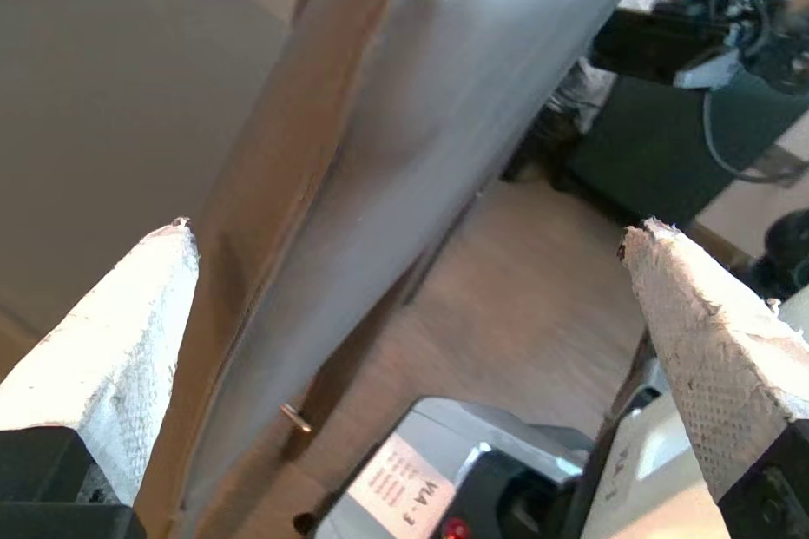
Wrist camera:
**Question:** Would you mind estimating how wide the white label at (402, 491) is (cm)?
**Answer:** The white label at (402, 491): about 10.1 cm.

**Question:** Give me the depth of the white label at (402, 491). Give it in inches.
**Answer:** It's roughly 25.2 in from the lens.

